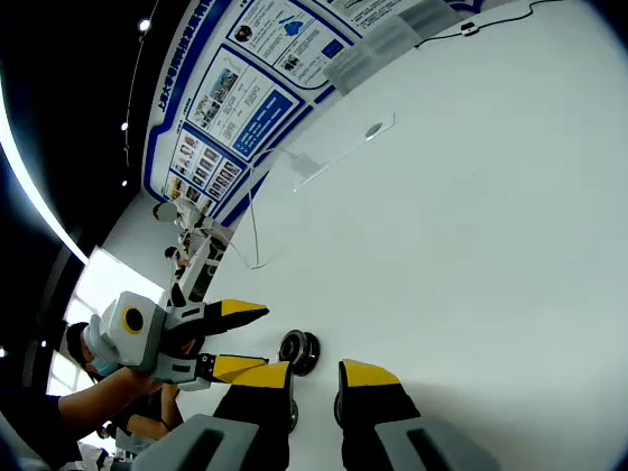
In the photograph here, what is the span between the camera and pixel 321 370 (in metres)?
0.18

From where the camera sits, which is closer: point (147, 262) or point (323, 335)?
point (323, 335)

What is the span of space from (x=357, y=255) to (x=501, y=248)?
0.465 ft

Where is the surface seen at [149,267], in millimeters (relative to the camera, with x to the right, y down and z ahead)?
(-2912, 515, 3457)

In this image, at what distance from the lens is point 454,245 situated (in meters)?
0.15

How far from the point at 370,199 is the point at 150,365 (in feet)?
1.01

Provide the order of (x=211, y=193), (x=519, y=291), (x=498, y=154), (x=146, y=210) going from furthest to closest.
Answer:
(x=146, y=210), (x=211, y=193), (x=498, y=154), (x=519, y=291)

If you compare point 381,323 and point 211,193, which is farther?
point 211,193

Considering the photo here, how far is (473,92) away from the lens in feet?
0.72

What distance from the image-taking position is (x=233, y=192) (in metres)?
3.18

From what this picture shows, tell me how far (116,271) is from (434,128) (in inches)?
179.59

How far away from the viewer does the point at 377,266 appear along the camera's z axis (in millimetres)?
203

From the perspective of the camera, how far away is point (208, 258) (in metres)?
2.04

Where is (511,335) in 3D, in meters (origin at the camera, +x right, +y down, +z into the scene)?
(0.104, 0.050, 0.083)

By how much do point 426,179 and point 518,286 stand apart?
0.474 feet

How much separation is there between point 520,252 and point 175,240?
4606 mm

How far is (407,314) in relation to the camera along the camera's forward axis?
0.15 meters

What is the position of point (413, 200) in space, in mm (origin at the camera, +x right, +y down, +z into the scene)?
(95, -35, 213)

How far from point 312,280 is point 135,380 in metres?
0.25

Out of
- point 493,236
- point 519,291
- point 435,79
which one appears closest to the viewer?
point 519,291

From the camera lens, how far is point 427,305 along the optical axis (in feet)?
0.46

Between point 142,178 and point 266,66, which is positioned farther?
point 142,178

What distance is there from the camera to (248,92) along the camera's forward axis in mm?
1948
